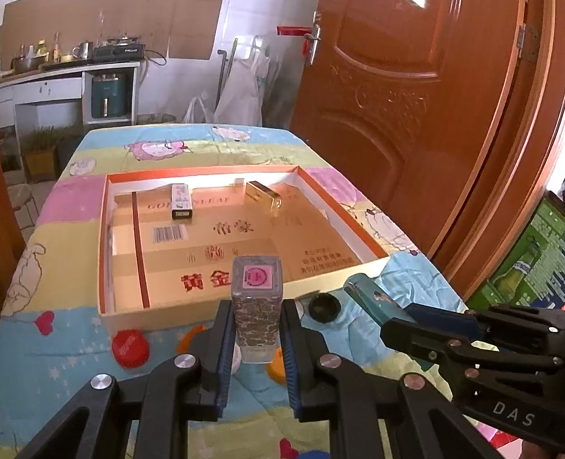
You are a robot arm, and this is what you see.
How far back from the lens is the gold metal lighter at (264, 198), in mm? 373
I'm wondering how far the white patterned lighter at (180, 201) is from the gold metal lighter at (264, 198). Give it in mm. 113
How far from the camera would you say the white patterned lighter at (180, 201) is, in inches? 12.7
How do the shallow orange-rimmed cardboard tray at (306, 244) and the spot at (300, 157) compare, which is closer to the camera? shallow orange-rimmed cardboard tray at (306, 244)
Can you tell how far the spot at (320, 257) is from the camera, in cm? 32.2
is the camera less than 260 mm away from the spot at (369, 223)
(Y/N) N
